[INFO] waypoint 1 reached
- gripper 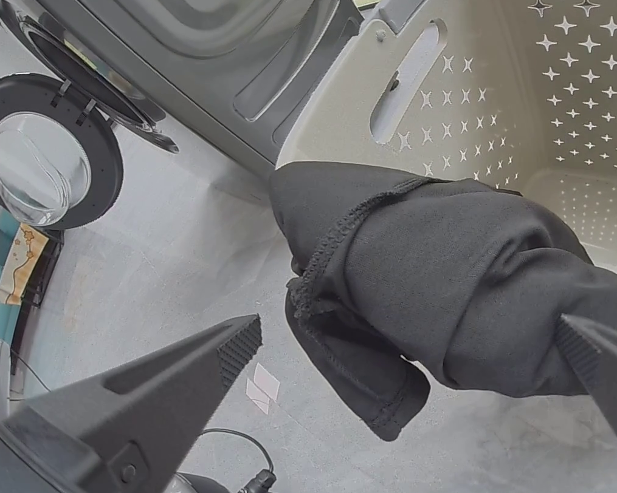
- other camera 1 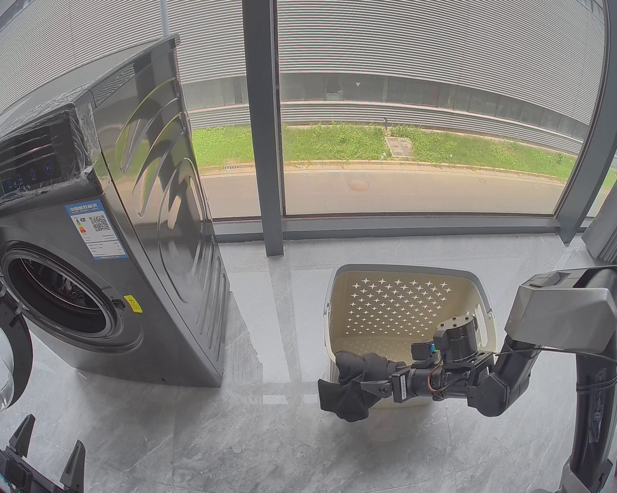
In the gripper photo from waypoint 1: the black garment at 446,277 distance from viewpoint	0.09m
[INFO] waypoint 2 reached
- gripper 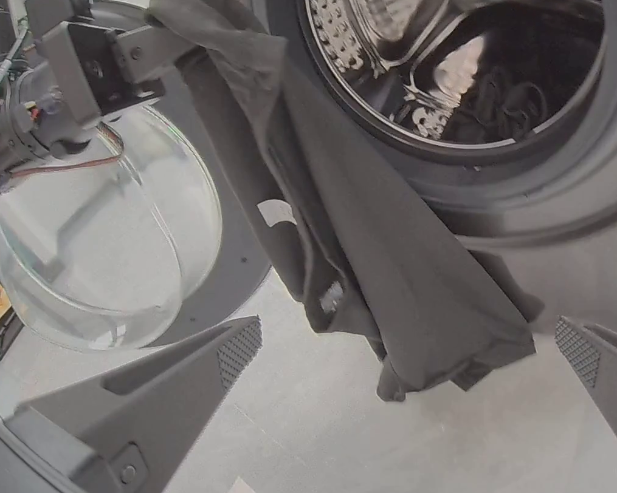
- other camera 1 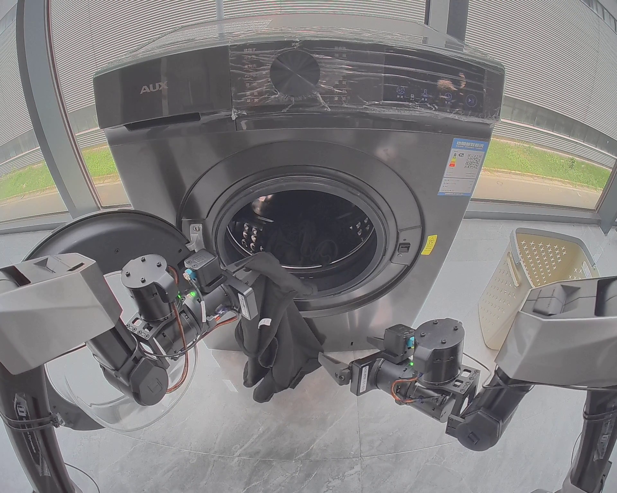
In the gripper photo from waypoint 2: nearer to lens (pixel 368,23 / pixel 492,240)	pixel 492,240
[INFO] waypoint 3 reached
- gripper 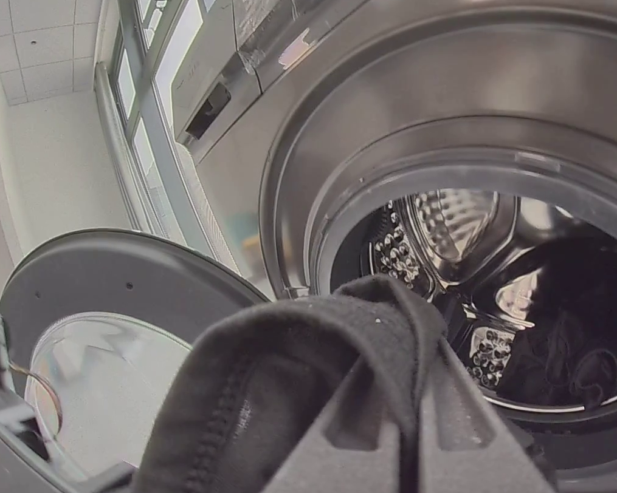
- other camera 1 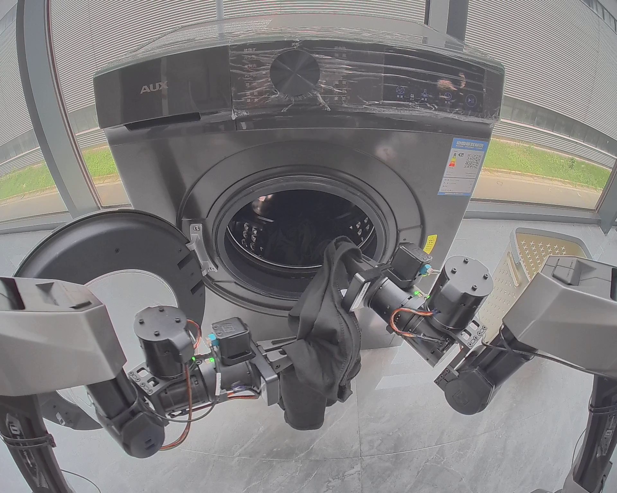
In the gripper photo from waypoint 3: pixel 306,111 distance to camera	0.21m
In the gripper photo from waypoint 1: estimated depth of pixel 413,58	0.19m
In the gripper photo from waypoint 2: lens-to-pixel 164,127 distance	0.32m
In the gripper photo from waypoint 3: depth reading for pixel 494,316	0.52m
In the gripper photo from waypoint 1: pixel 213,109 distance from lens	0.40m
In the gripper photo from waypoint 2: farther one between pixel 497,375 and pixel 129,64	pixel 497,375
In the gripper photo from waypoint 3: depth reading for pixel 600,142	0.09m
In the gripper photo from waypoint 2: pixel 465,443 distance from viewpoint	0.41m
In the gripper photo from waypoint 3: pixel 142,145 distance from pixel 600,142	3.80m
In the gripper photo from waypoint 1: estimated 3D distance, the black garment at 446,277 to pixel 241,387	0.64m
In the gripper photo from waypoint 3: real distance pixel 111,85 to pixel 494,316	4.43m
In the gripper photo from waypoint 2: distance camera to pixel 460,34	0.38m
